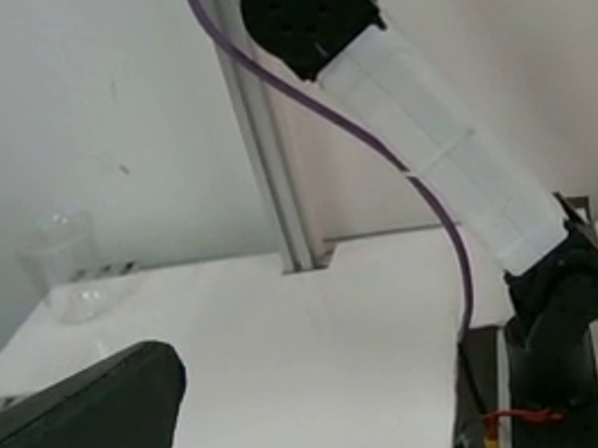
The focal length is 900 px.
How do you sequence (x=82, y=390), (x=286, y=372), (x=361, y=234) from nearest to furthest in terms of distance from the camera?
(x=82, y=390), (x=286, y=372), (x=361, y=234)

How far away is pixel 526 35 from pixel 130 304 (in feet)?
1.617

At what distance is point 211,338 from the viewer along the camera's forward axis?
876 millimetres

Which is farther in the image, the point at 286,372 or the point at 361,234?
the point at 361,234

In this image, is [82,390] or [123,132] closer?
[82,390]

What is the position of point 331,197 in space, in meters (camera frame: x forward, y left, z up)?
(0.977, -0.037, 0.028)

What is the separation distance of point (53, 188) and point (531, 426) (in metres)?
0.638

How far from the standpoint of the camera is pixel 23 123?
103.1 centimetres

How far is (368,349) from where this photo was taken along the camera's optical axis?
2.586ft

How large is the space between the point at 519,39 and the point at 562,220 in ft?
1.082

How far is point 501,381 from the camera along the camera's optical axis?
0.695m

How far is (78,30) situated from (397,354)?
476 millimetres

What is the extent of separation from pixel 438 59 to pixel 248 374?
0.354 meters

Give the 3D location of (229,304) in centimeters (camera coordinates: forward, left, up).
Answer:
(92.6, 6.6, -8.1)

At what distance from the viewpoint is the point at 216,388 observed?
31.48 inches

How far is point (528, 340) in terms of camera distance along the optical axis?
0.613 meters

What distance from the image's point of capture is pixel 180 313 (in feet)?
3.060

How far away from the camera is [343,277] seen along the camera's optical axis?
913 millimetres

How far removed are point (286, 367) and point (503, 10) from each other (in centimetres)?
39.3

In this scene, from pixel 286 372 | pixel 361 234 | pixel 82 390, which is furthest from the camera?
pixel 361 234

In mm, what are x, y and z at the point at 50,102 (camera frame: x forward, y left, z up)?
(1012, 257, 128)

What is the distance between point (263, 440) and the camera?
716 millimetres

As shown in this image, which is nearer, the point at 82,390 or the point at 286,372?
the point at 82,390
